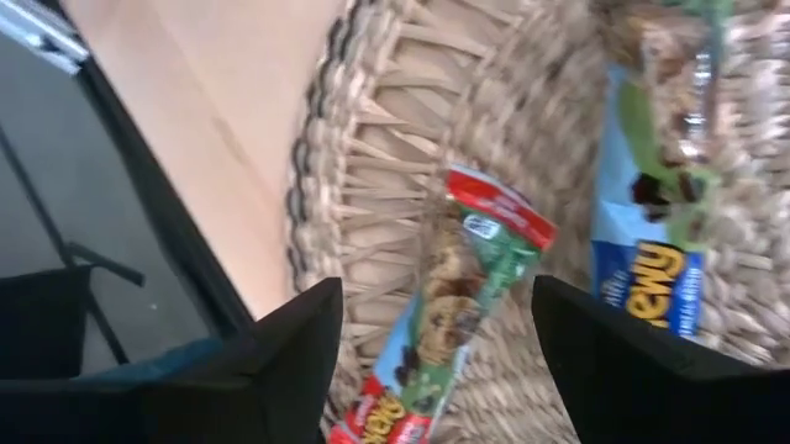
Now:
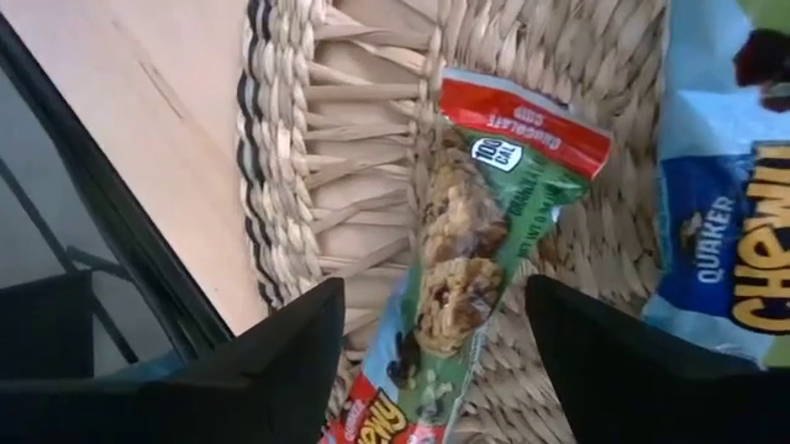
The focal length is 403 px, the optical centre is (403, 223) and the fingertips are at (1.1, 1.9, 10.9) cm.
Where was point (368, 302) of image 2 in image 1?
[379, 320]
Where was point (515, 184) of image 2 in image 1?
[493, 249]
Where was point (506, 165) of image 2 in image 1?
[487, 236]
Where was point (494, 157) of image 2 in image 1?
[480, 229]
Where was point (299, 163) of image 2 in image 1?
[335, 211]
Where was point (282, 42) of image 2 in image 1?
[331, 121]
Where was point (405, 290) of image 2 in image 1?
[411, 315]
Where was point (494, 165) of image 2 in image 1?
[479, 235]
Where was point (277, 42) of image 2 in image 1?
[327, 121]
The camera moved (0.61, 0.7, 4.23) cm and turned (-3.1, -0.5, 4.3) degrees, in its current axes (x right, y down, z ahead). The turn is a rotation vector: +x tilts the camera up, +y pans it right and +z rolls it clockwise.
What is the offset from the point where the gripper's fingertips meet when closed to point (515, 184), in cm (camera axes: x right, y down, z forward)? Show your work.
In image 1: (493, 249)
Lens distortion: small
With the camera's turn undone = (493, 249) rotated by (3.1, 0.5, -4.3) degrees = (497, 220)
Parallax in y = 220 - 184 = 36 px
Pixels from centre = 220 - 223 = -3 px
Depth = (focal length * move down - pixels from centre * move ahead) / parallax = (403 * 0.7 - (-3) * 4.23) / 36 = (282.1 - (-12.69)) / 36 = 294.79 / 36 = 8.2 cm
Right of the camera = (x - centre x) * depth / focal length = (515 - 403) * 8.2 / 403 = 2.3 cm
Down from the camera = (y - centre y) * depth / focal length = (184 - 223) * 8.2 / 403 = -0.8 cm
Offset = (right, down, depth) - fingertips = (2.3, -0.8, 8.2) - (1.1, 1.9, 10.9) = (1.2, -2.7, -2.7) cm
Is that point where the fingertips would close? no
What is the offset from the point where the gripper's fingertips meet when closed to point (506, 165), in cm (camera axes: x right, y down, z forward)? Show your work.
In image 1: (487, 236)
Lens distortion: small
With the camera's turn undone = (487, 236) rotated by (3.1, 0.5, -4.3) degrees = (491, 208)
Parallax in y = 208 - 165 = 43 px
Pixels from centre = 208 - 223 = -15 px
Depth = (focal length * move down - pixels from centre * move ahead) / parallax = (403 * 0.7 - (-15) * 4.23) / 43 = (282.1 - (-63.45)) / 43 = 345.55 / 43 = 8.0 cm
Right of the camera = (x - centre x) * depth / focal length = (506 - 403) * 8.0 / 403 = 2.0 cm
Down from the camera = (y - centre y) * depth / focal length = (165 - 223) * 8.0 / 403 = -1.2 cm
Offset = (right, down, depth) - fingertips = (2.0, -1.2, 8.0) - (1.1, 1.9, 10.9) = (0.9, -3.1, -2.9) cm
Is that point where the fingertips would close? no
